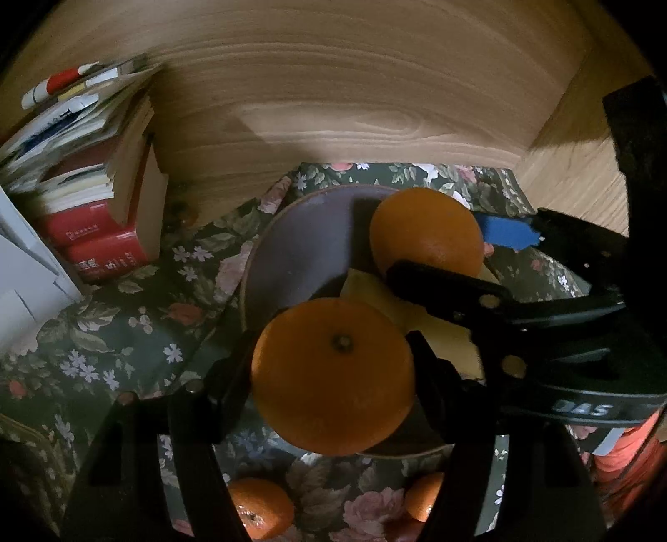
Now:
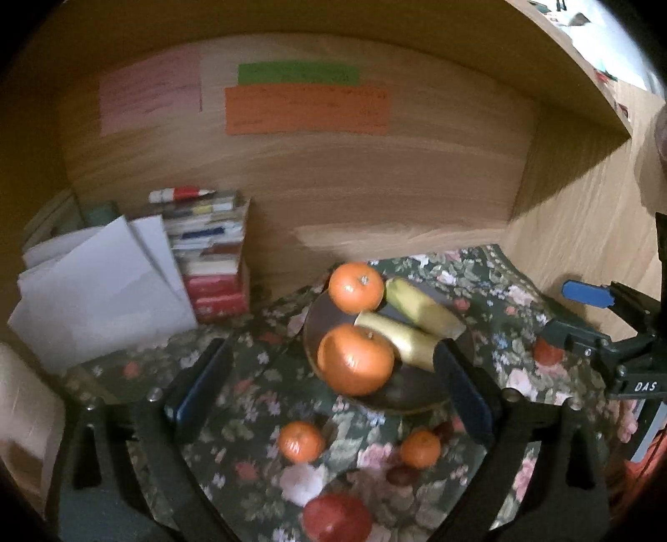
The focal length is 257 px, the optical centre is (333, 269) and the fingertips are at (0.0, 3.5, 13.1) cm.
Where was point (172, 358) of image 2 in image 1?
[49, 365]
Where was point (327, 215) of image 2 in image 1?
[293, 89]
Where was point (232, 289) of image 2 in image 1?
[117, 227]
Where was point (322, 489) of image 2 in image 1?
out of view
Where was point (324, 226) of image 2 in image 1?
[287, 105]
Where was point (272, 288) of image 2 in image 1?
[201, 205]
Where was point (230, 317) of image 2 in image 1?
[125, 271]
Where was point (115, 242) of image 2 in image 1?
out of view
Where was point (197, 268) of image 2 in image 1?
[57, 200]
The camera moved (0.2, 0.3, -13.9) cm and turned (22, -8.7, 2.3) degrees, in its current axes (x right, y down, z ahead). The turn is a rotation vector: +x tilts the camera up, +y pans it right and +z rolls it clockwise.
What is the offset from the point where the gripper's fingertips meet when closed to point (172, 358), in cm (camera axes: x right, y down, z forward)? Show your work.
Match in image 1: (49, 365)
Lens distortion: too large to triangulate
Estimated depth ≈ 20.5 cm
Right of the camera ≈ -15.8 cm
Down from the camera ≈ 8.8 cm
From the fingertips = (right, down, depth) - fingertips = (-15.8, 8.8, 20.5) - (0.0, 3.5, 13.1) = (-15.8, 5.3, 7.4) cm
Would closing now pinch that exact spot? no
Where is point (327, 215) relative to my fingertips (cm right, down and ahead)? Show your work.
Match in image 1: (293, 89)
Lens distortion: too large to triangulate
Estimated depth ≈ 35.6 cm
Right of the camera = (x - centre x) · depth / focal length = (327 - 333) · 35.6 / 257 = -0.8 cm
Down from the camera = (y - centre y) · depth / focal length = (215 - 269) · 35.6 / 257 = -7.5 cm
From the fingertips = (right, down, depth) - fingertips = (-0.8, -7.5, 35.6) - (0.0, 3.5, 13.1) = (-0.8, -11.0, 22.5) cm
Would closing now pinch that exact spot? no
